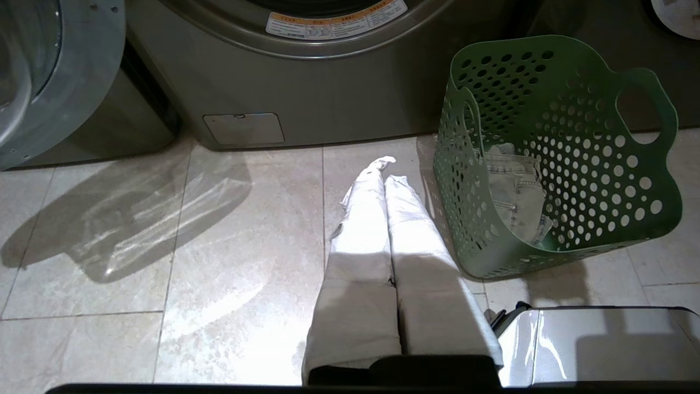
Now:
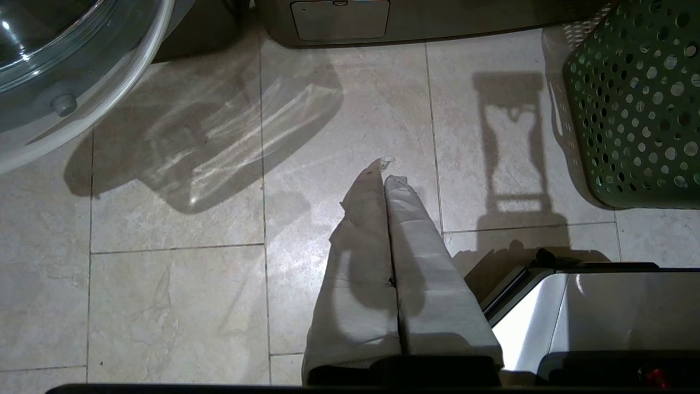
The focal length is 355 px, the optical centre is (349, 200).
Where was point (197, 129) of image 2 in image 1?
[127, 212]
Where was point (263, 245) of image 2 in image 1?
[162, 312]
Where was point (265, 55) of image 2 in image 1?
[194, 156]
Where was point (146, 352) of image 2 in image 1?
out of view
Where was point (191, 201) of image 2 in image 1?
[107, 272]
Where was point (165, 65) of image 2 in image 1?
[113, 163]
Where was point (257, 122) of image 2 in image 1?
[177, 207]
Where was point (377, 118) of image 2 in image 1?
[277, 204]
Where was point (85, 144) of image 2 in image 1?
[29, 223]
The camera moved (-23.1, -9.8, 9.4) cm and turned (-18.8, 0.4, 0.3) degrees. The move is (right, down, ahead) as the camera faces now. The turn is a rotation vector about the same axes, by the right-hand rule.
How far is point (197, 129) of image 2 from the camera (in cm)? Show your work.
In image 1: (127, 212)
Lens distortion: small
With the camera's turn undone = (127, 212) rotated by (18.8, -0.4, -0.3) degrees = (113, 93)
Shift in x = 113 - 197 = -84 px
Pixels from centre = 113 - 349 = -236 px
Depth = (focal length * move right - pixels from centre * move ahead) / shift = (355 * (-23.1) - (-236) * 9.4) / (-84) = (-8200.5 - (-2218.4)) / (-84) = -5982.1 / (-84) = 71.2 cm
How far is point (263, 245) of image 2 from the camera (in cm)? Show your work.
In image 1: (162, 312)
Lens distortion: small
With the camera's turn undone = (162, 312) rotated by (18.8, -0.4, -0.3) degrees = (168, 193)
Shift in x = 168 - 263 = -95 px
Pixels from centre = 168 - 349 = -181 px
Depth = (focal length * move right - pixels from centre * move ahead) / shift = (355 * (-23.1) - (-181) * 9.4) / (-95) = (-8200.5 - (-1701.4)) / (-95) = -6499.1 / (-95) = 68.4 cm
